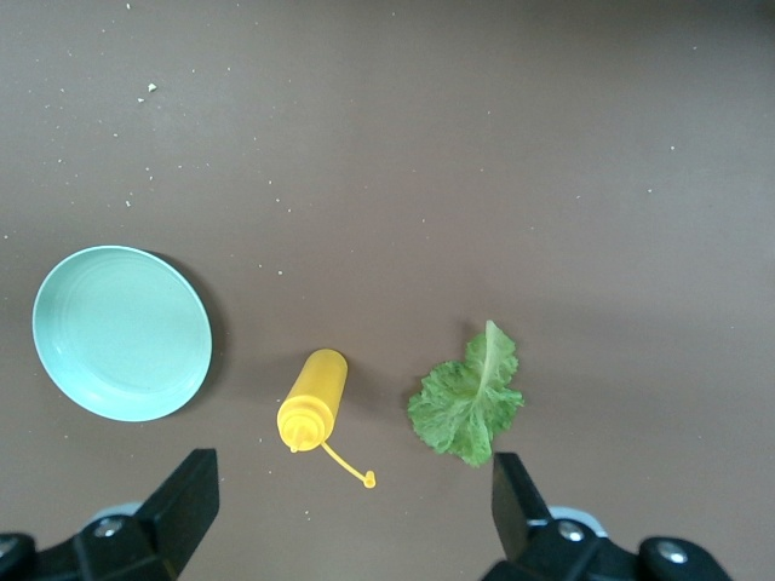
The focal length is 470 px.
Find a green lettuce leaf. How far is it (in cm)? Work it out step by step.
Location: (466, 404)
Endpoints: (429, 446), (516, 358)
Apparent size = √((516 - 429)² + (446 - 358)²) = 124 px
Real size ≈ 13.8 cm
Distance from the camera = focal length · real size / apparent size = 470 · 13.8 / 124 = 52.3 cm
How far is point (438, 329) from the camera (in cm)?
50.9
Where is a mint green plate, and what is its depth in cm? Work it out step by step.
Location: (122, 335)
Endpoints: (56, 267), (188, 399)
Apparent size = √((188 - 56)² + (399 - 267)²) = 187 px
Real size ≈ 19.7 cm
Distance from the camera = focal length · real size / apparent size = 470 · 19.7 / 187 = 49.5 cm
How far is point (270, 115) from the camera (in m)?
0.47
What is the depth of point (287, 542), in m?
0.57
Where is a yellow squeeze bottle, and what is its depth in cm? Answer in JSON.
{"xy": [308, 412], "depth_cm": 37.7}
